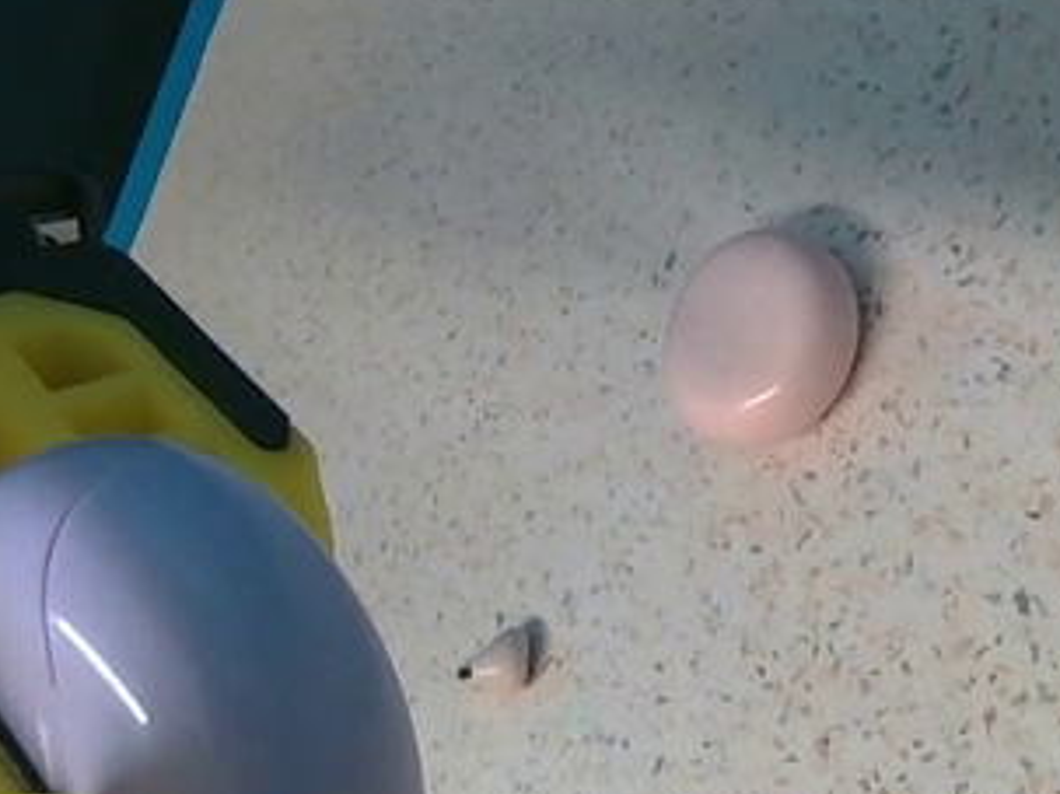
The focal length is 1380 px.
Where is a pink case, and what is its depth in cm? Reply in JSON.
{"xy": [760, 341], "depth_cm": 29.2}
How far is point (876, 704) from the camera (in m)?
0.267
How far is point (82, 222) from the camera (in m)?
0.181
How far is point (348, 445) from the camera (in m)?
0.454
